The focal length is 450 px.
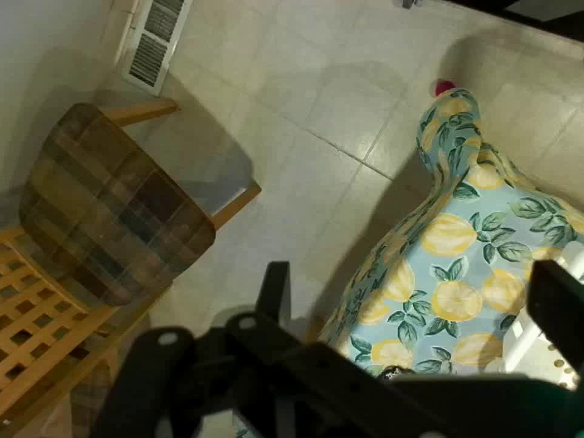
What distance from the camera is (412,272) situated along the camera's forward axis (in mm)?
702

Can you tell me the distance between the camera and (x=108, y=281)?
4.189ft

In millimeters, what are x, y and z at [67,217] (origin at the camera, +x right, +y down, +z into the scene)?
(-583, -4, 1221)

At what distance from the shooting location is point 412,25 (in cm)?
125.5

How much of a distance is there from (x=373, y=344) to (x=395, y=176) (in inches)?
30.19

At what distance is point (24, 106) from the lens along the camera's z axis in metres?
1.274

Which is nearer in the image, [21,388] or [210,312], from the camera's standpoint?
[21,388]

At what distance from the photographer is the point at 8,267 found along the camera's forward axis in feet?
4.111

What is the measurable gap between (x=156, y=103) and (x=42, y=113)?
0.309m

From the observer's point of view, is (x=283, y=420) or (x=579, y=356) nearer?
(x=283, y=420)

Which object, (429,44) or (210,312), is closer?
(429,44)

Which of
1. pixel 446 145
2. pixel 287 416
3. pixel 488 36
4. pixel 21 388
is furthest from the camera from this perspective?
pixel 488 36

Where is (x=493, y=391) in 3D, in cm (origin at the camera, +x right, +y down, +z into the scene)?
(4.1, 3.6, 8.9)

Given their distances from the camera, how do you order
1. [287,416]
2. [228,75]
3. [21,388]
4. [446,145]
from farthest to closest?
1. [228,75]
2. [21,388]
3. [446,145]
4. [287,416]

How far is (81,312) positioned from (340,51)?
3.463 feet

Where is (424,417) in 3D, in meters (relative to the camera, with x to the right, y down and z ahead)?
(0.022, 0.033, 0.072)

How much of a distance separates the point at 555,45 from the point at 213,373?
138.2 cm

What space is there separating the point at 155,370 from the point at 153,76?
60.94 inches

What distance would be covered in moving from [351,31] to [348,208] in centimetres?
55.0

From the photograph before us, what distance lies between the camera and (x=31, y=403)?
123.2cm

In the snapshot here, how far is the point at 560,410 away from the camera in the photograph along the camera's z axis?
2.91 inches

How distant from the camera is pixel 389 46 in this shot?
4.230 feet

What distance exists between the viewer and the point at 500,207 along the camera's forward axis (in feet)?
2.047
